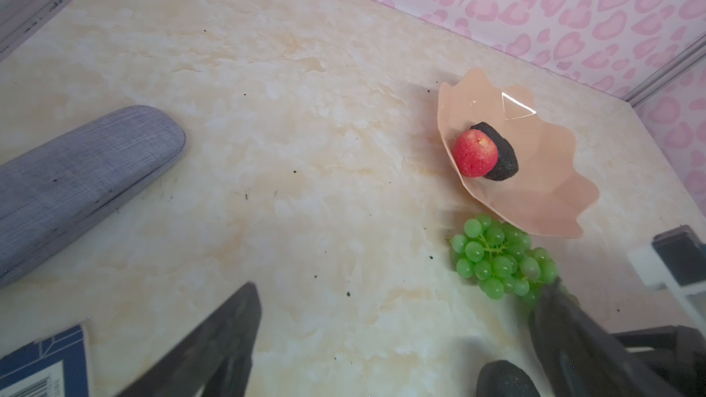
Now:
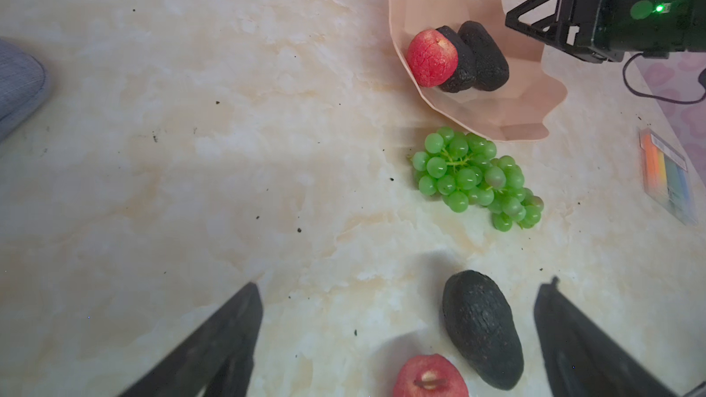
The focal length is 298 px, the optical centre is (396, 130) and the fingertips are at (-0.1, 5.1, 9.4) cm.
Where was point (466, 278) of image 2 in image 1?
[502, 367]
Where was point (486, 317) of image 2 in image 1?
out of view
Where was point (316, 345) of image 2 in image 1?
out of view
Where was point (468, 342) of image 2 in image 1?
out of view
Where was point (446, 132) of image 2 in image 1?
[484, 219]
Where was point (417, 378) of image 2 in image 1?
out of view
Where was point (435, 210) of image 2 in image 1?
[471, 295]
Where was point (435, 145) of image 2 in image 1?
[473, 230]
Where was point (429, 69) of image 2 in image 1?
[470, 163]
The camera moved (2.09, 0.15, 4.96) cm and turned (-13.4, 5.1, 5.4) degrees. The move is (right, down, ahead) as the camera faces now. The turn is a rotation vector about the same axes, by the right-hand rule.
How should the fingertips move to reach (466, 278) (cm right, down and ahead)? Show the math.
Match in image 1: (502, 367)
Lens distortion: small, but non-square pixels can throw off triangulation
Depth by eye ≈ 24.2 cm
Right of the camera ≈ 5.7 cm
Down from the camera ≈ 11.2 cm
From the fingertips = (right, down, depth) − fingertips = (5.7, 11.2, 24.2) − (-0.1, 5.1, 9.4) = (5.8, 6.1, 14.8) cm
Between the fingers? no
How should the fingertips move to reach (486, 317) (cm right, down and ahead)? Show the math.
Match in image 1: out of view, so can't triangulate
Depth by eye ≈ 22.5 cm
Right of the camera ≈ 6.8 cm
Down from the camera ≈ 13.2 cm
From the fingertips = (right, down, depth) − fingertips = (6.8, 13.2, 22.5) − (-0.1, 5.1, 9.4) = (6.9, 8.1, 13.1) cm
Between the fingers? no
